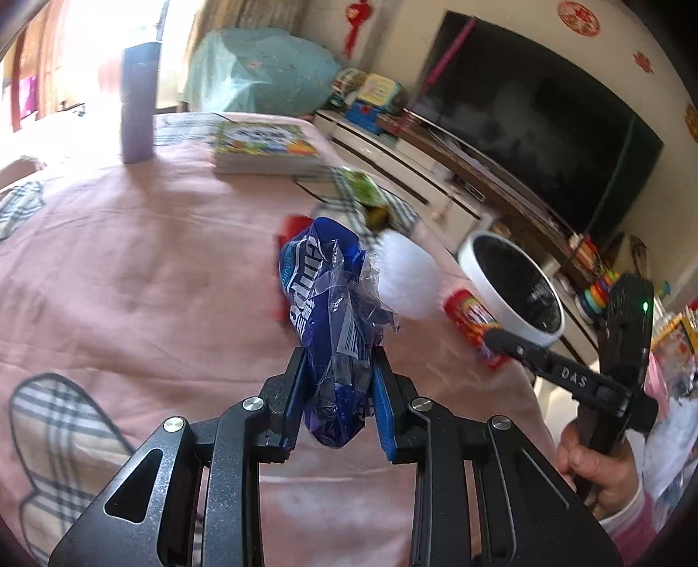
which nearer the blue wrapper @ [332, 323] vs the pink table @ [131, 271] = the blue wrapper
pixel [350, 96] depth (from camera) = 1335 millimetres
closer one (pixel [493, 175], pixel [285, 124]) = pixel [285, 124]
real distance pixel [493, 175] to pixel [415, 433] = 1240 millimetres
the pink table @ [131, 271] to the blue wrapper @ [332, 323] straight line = 202 millimetres
